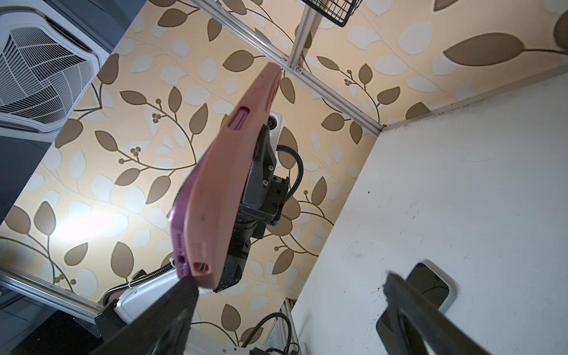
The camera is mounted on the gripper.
the spare phone located at (429, 286) depth along approach from the fingertips: 150 millimeters
the spare phone located at (429, 286) horizontal side vs hand: right
